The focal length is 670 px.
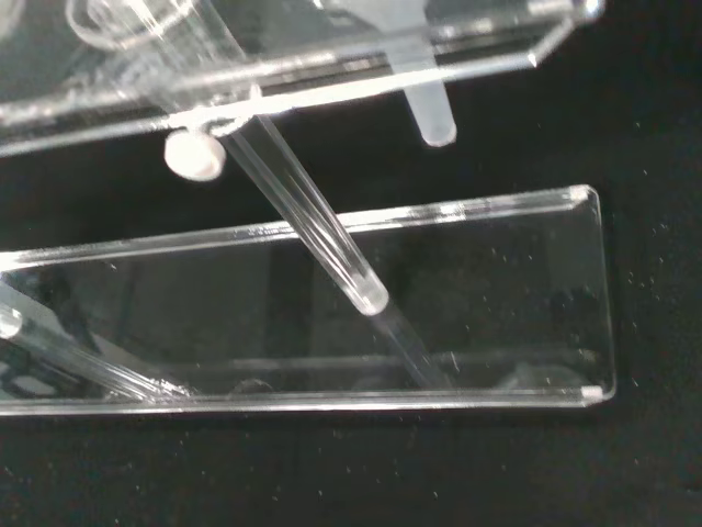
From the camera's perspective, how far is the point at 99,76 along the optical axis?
14.2 centimetres

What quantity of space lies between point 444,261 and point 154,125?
0.184 metres

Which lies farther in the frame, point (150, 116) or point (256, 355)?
point (256, 355)

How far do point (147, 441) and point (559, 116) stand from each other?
24.9 cm

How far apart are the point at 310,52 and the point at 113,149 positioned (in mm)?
331

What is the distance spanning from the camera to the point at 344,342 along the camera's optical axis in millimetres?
301

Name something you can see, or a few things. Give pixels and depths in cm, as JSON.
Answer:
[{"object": "short peg", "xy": [430, 111], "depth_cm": 18.4}]

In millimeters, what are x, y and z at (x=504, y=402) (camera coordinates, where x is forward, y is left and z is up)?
(267, -60, -55)

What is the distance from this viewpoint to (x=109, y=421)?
328 millimetres

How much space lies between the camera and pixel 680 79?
0.313 metres

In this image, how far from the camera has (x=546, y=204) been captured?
301mm

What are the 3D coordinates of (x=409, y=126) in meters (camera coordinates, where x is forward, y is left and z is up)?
(0.353, -0.029, 0.073)

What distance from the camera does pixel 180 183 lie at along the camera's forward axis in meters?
0.388

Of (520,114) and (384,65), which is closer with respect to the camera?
(384,65)

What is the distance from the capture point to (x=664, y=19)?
0.332 meters

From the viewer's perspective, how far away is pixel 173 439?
31.1 centimetres

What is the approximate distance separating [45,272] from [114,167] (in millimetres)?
76

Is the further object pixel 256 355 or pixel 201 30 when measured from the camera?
pixel 256 355
